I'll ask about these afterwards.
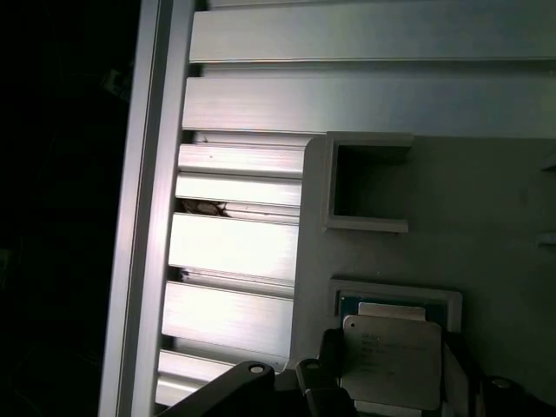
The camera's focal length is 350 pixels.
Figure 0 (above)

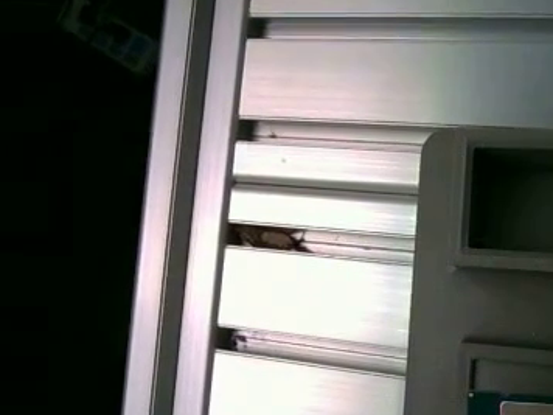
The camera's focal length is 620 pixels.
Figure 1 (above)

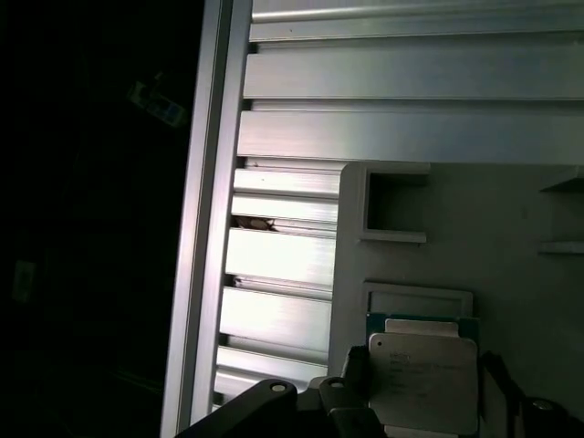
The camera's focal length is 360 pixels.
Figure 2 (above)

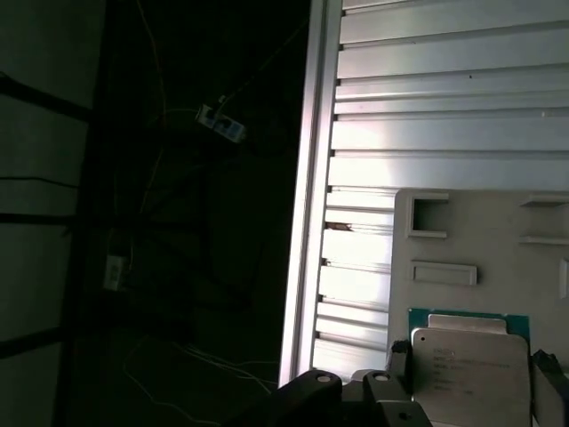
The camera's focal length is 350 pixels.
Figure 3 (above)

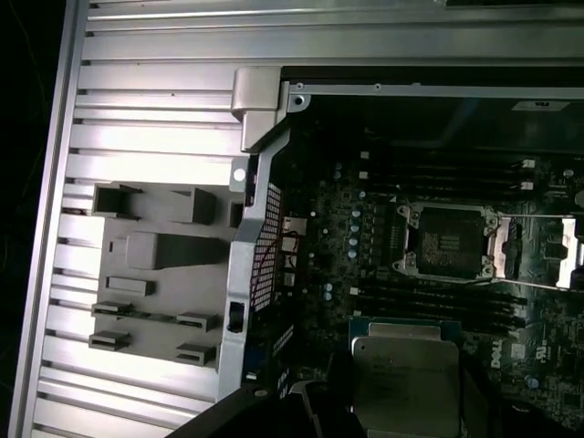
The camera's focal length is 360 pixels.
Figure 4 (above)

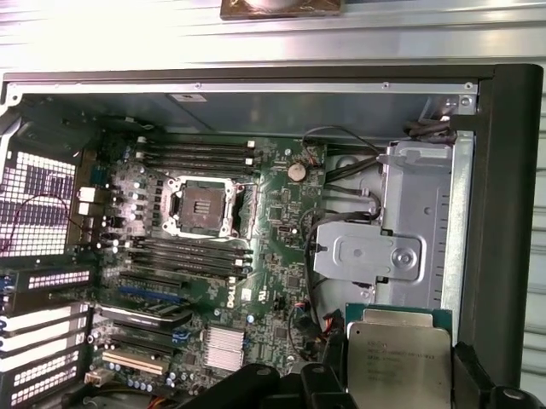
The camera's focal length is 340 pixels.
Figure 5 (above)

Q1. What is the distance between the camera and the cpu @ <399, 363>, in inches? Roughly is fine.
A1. About 5 in

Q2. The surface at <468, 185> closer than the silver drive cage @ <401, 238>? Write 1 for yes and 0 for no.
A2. 1

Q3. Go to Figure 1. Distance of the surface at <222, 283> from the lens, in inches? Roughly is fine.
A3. About 9 in

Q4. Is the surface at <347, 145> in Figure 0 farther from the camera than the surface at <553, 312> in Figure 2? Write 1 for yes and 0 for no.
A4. 0

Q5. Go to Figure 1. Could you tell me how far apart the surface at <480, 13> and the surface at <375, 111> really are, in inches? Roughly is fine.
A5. About 2 in

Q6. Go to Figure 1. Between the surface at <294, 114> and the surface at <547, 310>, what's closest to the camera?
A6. The surface at <547, 310>

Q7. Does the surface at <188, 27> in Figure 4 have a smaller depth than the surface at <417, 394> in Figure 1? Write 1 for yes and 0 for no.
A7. 0

